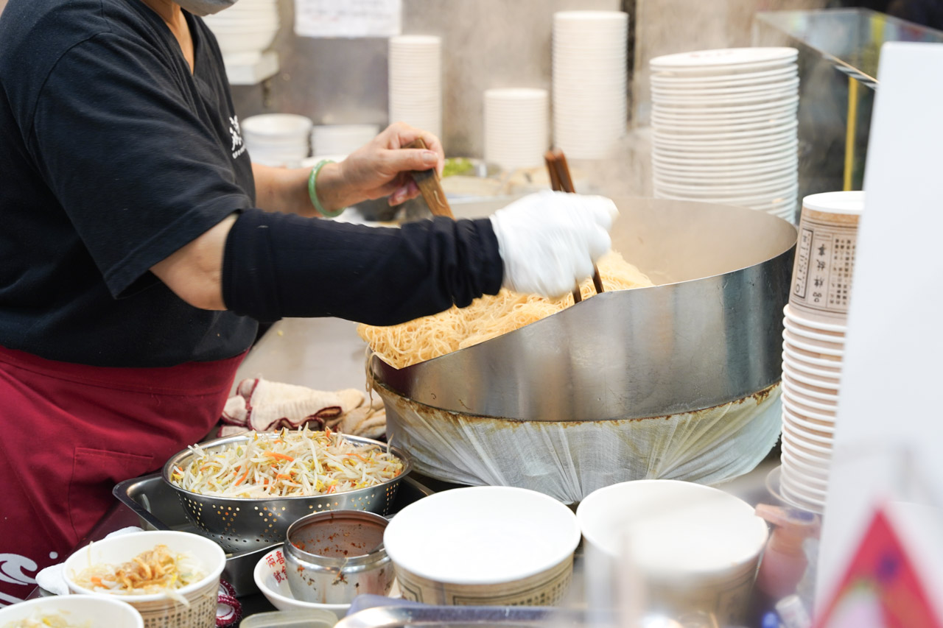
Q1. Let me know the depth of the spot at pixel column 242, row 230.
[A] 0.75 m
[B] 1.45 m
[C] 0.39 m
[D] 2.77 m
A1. [B]

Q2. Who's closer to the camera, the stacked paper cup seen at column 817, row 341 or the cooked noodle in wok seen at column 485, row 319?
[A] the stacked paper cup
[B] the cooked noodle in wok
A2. [A]

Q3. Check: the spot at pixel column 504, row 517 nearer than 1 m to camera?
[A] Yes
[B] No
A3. [B]

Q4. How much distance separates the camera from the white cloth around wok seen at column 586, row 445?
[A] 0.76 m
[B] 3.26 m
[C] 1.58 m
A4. [C]

